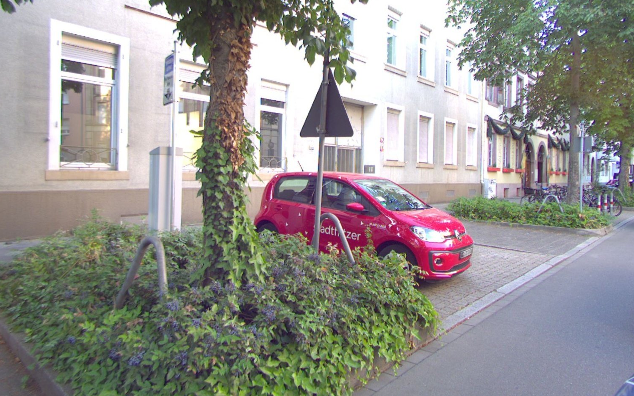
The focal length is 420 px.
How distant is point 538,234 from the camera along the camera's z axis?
426 inches

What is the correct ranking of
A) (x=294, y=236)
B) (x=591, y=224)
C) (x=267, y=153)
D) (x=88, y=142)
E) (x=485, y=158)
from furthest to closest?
(x=485, y=158), (x=267, y=153), (x=591, y=224), (x=88, y=142), (x=294, y=236)

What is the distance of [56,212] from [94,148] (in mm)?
1415

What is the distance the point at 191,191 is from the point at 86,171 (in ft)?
7.52

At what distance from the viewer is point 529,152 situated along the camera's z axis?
29.6m

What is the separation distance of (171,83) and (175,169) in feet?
76.0

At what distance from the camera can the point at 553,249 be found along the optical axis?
8.85 meters

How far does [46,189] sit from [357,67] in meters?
6.68

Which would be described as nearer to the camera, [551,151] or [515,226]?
[515,226]

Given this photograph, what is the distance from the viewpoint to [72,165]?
7.82 metres

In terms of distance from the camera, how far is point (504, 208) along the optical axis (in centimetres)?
1322

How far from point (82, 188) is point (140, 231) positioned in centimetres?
309

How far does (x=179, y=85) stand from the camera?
12.7m

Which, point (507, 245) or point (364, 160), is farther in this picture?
point (364, 160)

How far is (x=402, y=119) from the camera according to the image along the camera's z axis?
1642cm

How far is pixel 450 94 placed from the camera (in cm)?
1940

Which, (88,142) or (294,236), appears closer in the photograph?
(294,236)

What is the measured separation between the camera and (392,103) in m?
15.7

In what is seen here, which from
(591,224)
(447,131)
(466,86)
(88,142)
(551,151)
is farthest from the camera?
(551,151)

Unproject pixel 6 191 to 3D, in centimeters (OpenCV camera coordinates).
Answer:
(-525, -10, 692)

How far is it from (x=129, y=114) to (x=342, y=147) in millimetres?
7811

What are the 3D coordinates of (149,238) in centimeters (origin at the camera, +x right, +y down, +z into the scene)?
(-218, 50, 542)

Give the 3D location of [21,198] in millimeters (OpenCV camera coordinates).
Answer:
(-5080, 3, 7065)
